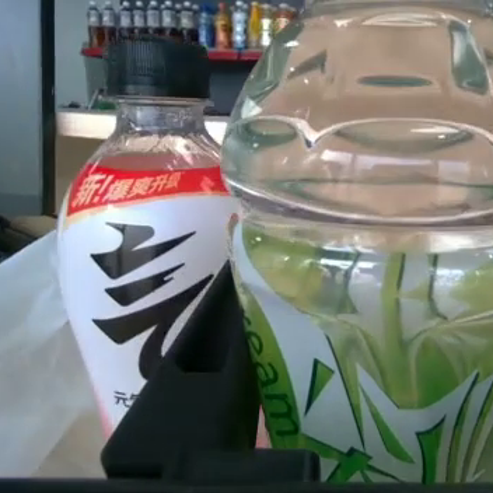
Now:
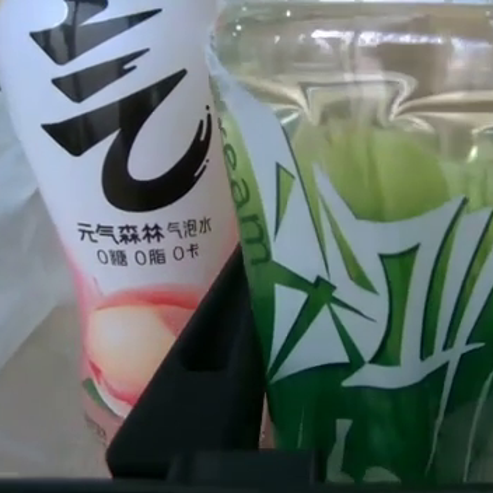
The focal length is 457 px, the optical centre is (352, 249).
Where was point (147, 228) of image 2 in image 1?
hidden
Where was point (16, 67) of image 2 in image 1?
[75, 276]
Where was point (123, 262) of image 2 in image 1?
hidden
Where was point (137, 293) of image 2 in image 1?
hidden
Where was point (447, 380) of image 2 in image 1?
out of view
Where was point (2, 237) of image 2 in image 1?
[34, 362]
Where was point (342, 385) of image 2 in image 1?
out of view
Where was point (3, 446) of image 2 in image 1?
out of view
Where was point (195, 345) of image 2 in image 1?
on the gripper
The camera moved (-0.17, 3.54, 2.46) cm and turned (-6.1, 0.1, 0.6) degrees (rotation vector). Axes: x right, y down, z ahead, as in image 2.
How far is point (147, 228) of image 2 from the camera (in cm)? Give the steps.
In image 1: hidden, so can't triangulate
Estimated depth ~ 11.8 cm
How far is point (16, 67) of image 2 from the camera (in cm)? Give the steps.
In image 1: (75, 276)
Lens distortion: small
Corrected for the turn = (75, 276) rotated by (6.1, -0.1, -0.6) degrees = (74, 230)
Disparity in y = 230 - 67 = 163 px
Pixels from centre = 230 - 249 = -19 px
Depth = (focal length * move down - pixels from centre * move ahead) / disparity = (457 * 3.54 - (-19) * 2.46) / 163 = (1617.78 - (-46.74)) / 163 = 1664.52 / 163 = 10.2 cm
